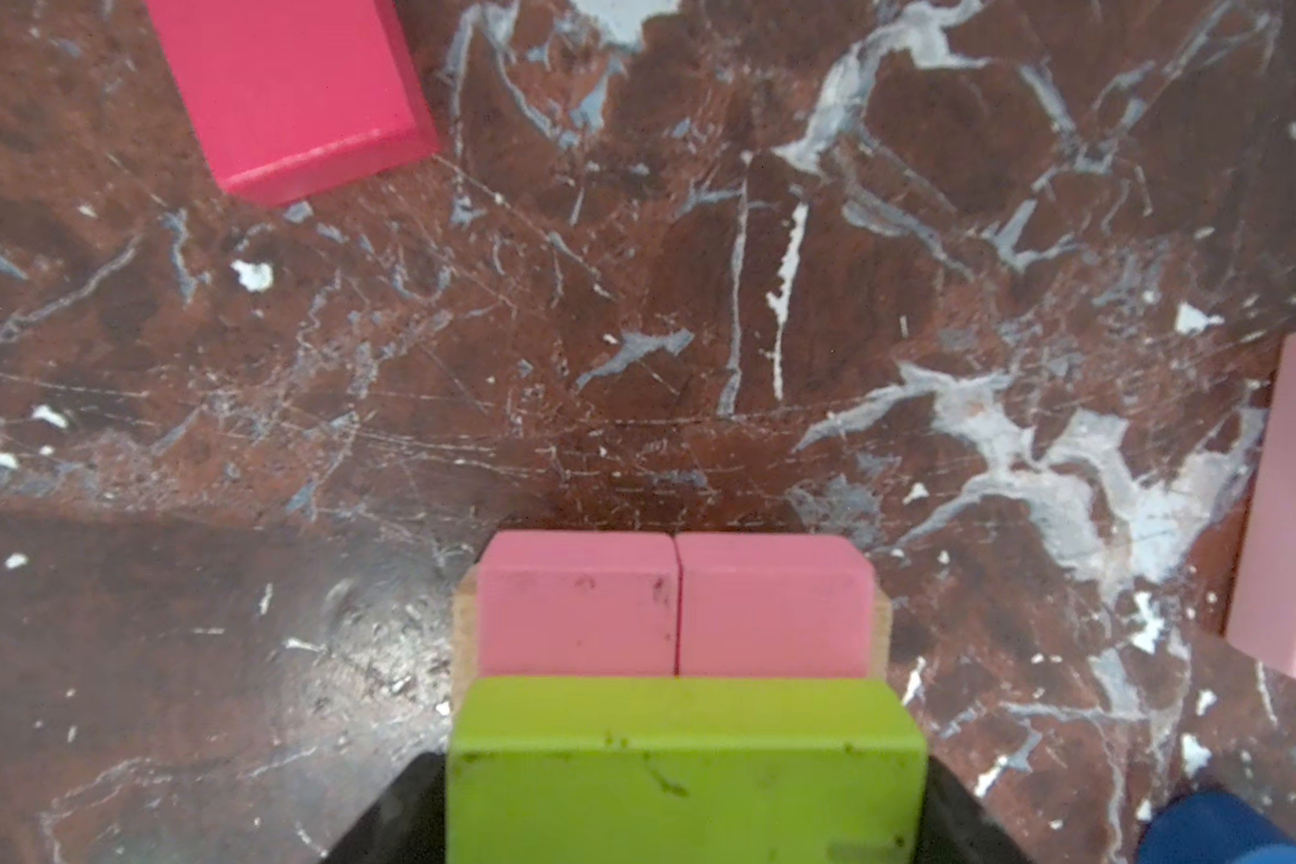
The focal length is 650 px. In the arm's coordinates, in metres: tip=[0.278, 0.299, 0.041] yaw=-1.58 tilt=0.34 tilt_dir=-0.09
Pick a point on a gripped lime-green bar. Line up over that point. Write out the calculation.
Gripped lime-green bar: pixel (681, 819)
Where the gripper would land: (660, 785)
Offset right in the picture ≈ 0.002 m
Offset up in the picture ≈ 0.006 m (measured parallel to the ground, though from here the point appears below the landing spot)
Picture right, in the arm's axes = (cos(yaw), sin(yaw)) = (cos(-1.58), sin(-1.58)) = (-0.009, -1.000)
Picture up, in the arm's axes = (-sin(yaw), cos(yaw)) = (1.000, -0.009)
Move = offset right × picture right + offset up × picture up = 0.002 × (-0.009, -1.000) + 0.006 × (1.000, -0.009) = (0.006, -0.002) m
Goal = tip + move = (0.278, 0.299) + (0.006, -0.002) = (0.284, 0.297) m
Length of the move = √(0.006² + (-0.002)²) = 0.006 m
Lined up already (within 0.02 m)? 0.006 < 0.02, so yes
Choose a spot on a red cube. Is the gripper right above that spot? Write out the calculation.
Red cube: pixel (274, 16)
Where the gripper would land: (660, 785)
Offset right in the picture ≈ -0.055 m
Offset up in the picture ≈ 0.103 m
Picture right, in the arm's axes = (cos(yaw), sin(yaw)) = (cos(-1.58), sin(-1.58)) = (-0.009, -1.000)
Picture up, in the arm's axes = (-sin(yaw), cos(yaw)) = (1.000, -0.009)
Move = offset right × picture right + offset up × picture up = -0.055 × (-0.009, -1.000) + 0.103 × (1.000, -0.009) = (0.103, 0.054) m
Goal = tip + move = (0.278, 0.299) + (0.103, 0.054) = (0.381, 0.353) m
Length of the move = √(0.103² + 0.054²) = 0.116 m
Lined up (within 0.02 m)? 0.116 ≥ 0.02, so no
